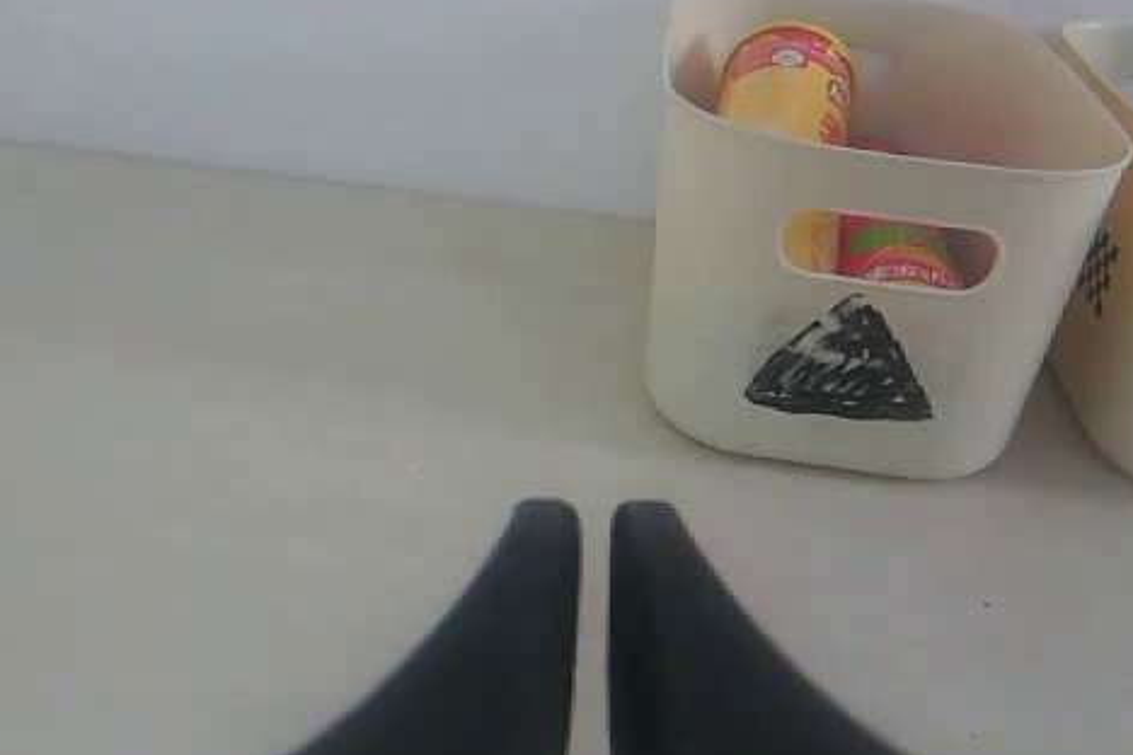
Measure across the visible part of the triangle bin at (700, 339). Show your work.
Actual size ≈ 15.3 cm
Edge pixels: (658, 206), (1080, 262)
Size in pixels = √((1080 - 658)² + (262 - 206)²) = 426 px
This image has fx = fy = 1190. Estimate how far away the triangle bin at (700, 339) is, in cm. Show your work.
Depth = focal length × actual size / size in pixels = 1190 × 15.3 / 426 = 42.7 cm
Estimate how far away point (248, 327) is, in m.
0.527
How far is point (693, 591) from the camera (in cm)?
9.4
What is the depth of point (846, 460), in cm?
47.7
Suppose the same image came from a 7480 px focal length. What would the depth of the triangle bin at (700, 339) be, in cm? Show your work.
Depth = focal length × actual size / size in pixels = 7480 × 15.3 / 426 = 268.6 cm
